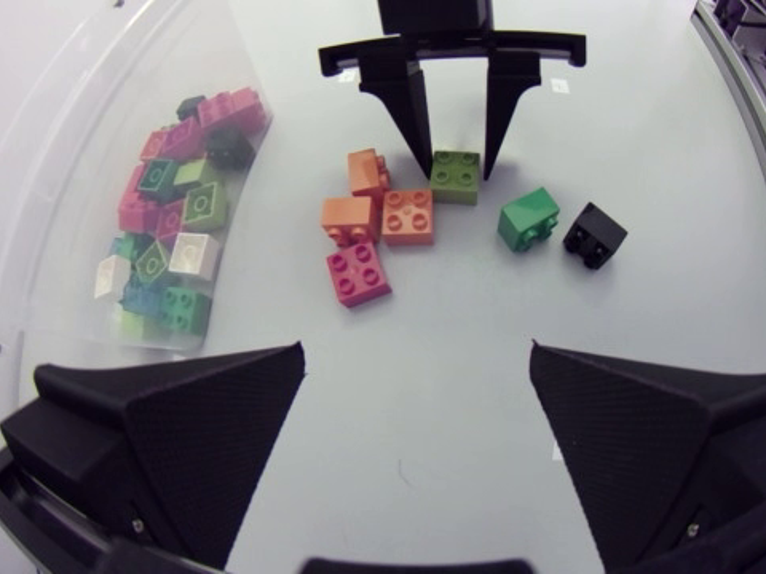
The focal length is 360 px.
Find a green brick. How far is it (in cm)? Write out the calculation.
Location: (529, 220)
Opposite edges: (517, 200), (540, 240)
Size in pixels = √((540 − 517)² + (240 − 200)²) = 46 px
True size ≈ 2.7 cm
Depth = focal length × true size / size in pixels = 360 × 2.7 / 46 = 21.1 cm
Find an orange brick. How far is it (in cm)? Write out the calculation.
Location: (407, 222)
Opposite edges: (407, 192), (407, 243)
Size in pixels = 243 − 192 = 51 px
True size ≈ 3.4 cm
Depth = focal length × true size / size in pixels = 360 × 3.4 / 51 = 24.0 cm
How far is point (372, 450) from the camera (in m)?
0.199
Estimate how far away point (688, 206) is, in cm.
22.4
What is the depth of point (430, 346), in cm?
21.7
